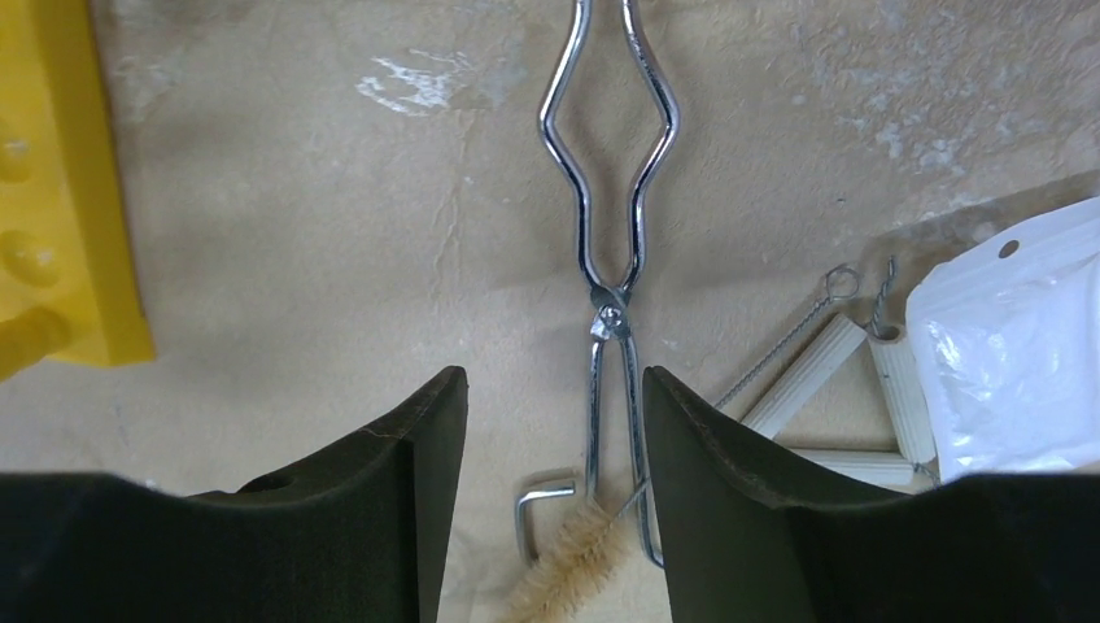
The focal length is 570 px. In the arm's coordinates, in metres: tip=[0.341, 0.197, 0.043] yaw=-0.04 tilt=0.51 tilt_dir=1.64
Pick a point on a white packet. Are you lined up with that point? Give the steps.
White packet: at (1002, 312)
Going straight down, the gripper lands at: (561, 330)
Offset right in the picture ~ 0.129 m
Offset up in the picture ~ 0.011 m
Picture right, in the arm's axes = (cos(yaw), sin(yaw)) = (cos(-0.04), sin(-0.04)) = (0.999, -0.040)
Picture up, in the arm's axes = (-sin(yaw), cos(yaw)) = (0.040, 0.999)
Move = offset right * picture right + offset up * picture up = 0.129 * (0.999, -0.040) + 0.011 * (0.040, 0.999) = (0.129, 0.006) m
New position = tip + move = (0.341, 0.197) + (0.129, 0.006) = (0.470, 0.203) m
Distance to move = sqrt(0.129**2 + 0.006**2) = 0.129 m
Lined up (within 0.02 m)? 0.129 >= 0.02, so no
